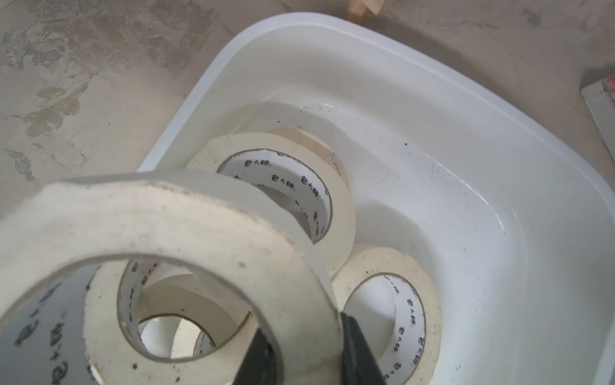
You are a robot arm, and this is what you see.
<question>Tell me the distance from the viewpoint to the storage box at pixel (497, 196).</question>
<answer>10.8 in</answer>
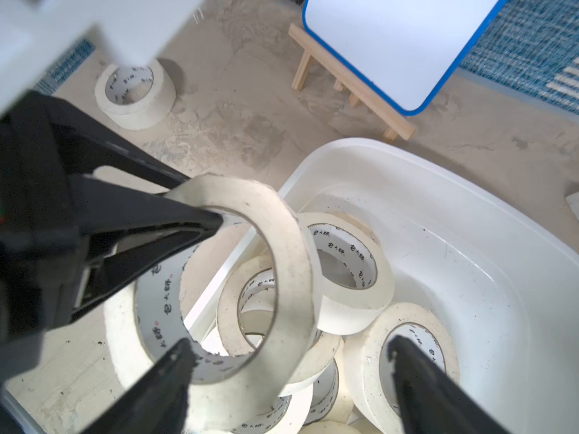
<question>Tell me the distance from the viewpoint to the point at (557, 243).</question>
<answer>9.1 in</answer>
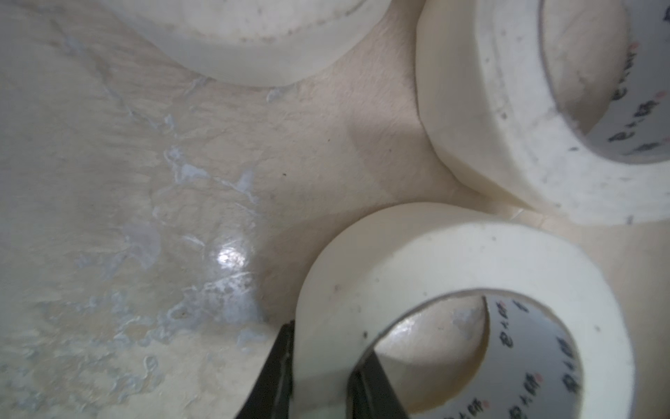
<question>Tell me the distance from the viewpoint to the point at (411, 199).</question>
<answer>4.0 in</answer>
